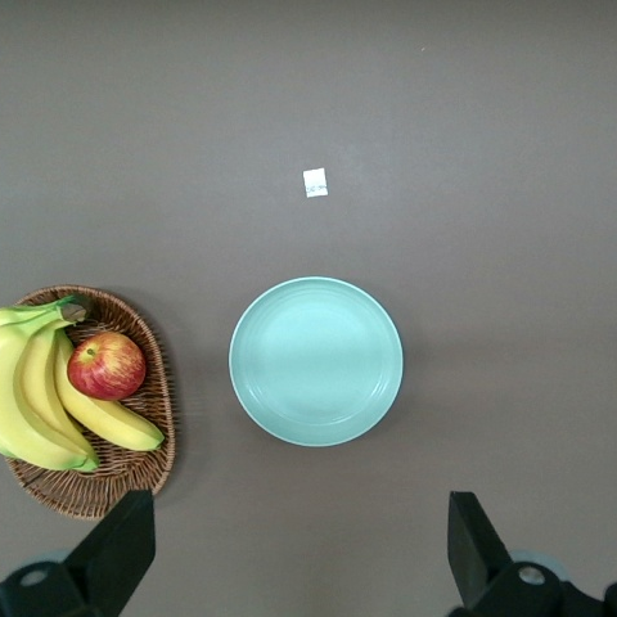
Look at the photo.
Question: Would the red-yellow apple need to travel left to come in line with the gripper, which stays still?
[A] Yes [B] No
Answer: B

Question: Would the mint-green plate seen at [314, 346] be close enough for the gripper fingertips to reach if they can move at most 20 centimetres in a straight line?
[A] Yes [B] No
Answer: B

